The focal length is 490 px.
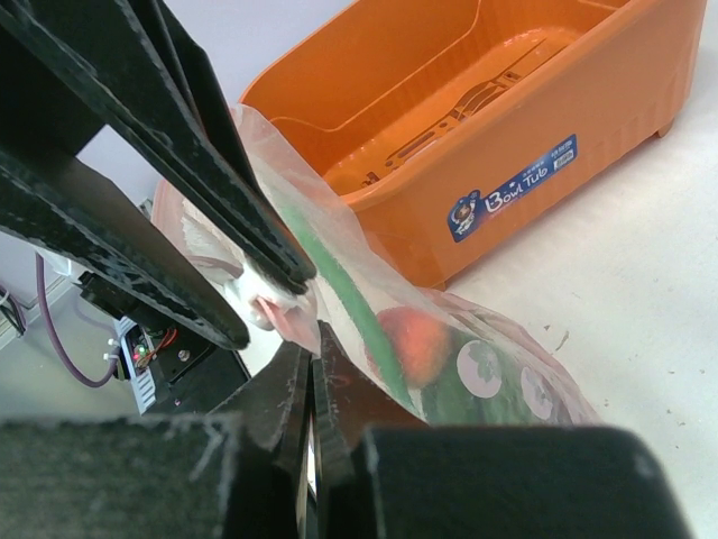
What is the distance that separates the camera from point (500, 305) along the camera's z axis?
433mm

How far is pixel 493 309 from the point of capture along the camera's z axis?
0.433 m

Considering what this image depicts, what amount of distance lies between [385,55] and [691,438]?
1.524 ft

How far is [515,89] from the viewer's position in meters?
0.326

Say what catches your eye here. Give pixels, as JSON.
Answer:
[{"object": "green chili", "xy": [342, 290]}]

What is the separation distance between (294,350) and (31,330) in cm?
84.9

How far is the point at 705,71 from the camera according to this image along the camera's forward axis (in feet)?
1.622

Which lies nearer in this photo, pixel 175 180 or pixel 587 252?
pixel 175 180

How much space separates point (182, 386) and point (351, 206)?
331 mm

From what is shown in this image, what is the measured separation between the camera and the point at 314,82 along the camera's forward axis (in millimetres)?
542

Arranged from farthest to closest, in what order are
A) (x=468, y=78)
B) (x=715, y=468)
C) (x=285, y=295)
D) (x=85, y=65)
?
(x=468, y=78) > (x=715, y=468) > (x=285, y=295) > (x=85, y=65)

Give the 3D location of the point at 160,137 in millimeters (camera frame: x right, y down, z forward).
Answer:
(-37, -24, 86)

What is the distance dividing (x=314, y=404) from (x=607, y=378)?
1.108 ft

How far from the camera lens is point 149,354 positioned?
22.66 inches

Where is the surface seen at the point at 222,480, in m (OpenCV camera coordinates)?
(-0.009, 0.014, 0.031)

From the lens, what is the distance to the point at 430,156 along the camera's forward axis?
1.064ft

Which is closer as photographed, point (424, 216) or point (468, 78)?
point (424, 216)

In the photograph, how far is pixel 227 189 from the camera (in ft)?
0.313
